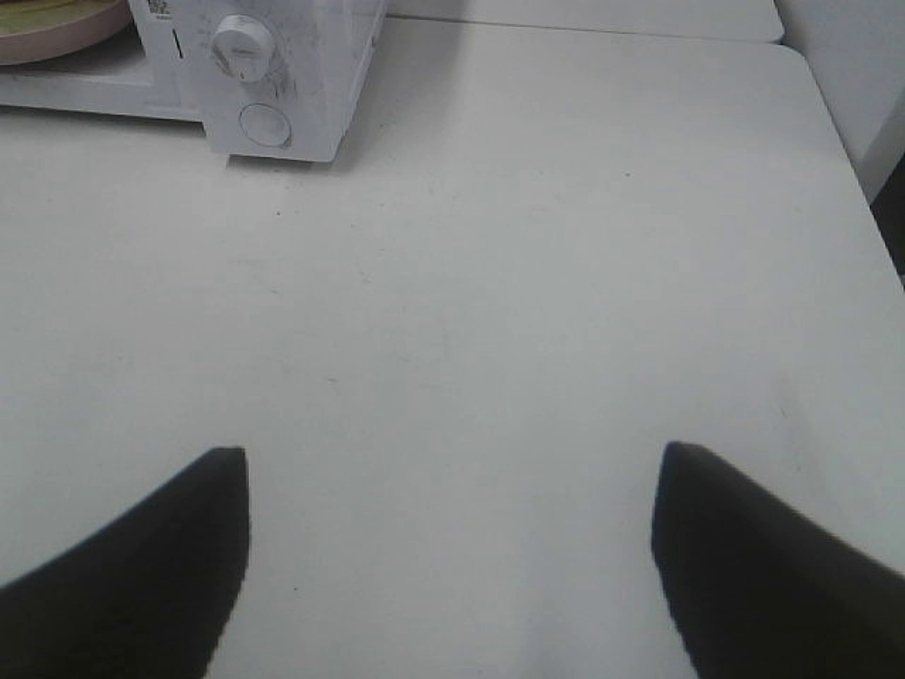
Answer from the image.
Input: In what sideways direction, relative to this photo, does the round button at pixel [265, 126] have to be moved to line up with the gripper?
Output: right
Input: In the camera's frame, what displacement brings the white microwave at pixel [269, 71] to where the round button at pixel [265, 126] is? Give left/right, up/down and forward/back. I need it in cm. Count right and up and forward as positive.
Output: [-1, -3, +4]
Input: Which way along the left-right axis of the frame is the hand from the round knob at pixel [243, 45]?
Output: right
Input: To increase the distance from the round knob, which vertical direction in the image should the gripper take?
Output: down
